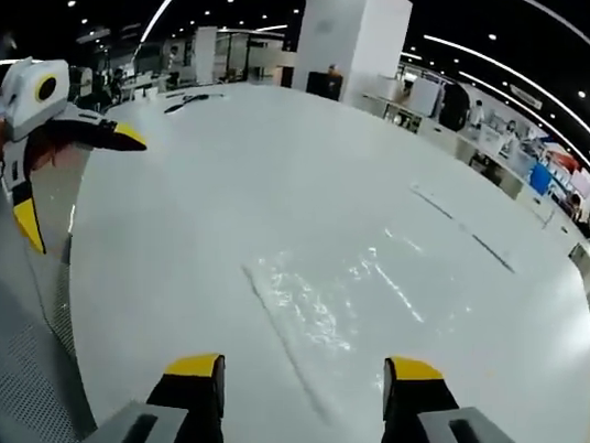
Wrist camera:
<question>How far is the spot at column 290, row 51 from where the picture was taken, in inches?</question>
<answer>105.0 inches.</answer>
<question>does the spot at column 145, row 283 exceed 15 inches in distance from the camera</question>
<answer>Nope.</answer>
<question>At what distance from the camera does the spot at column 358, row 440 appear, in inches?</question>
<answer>4.3 inches.</answer>
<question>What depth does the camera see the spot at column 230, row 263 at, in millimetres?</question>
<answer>230 millimetres.</answer>
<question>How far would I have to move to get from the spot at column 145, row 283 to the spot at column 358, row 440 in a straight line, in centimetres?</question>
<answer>23.8 centimetres.</answer>
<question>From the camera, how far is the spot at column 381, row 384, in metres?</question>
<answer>0.148 metres.</answer>
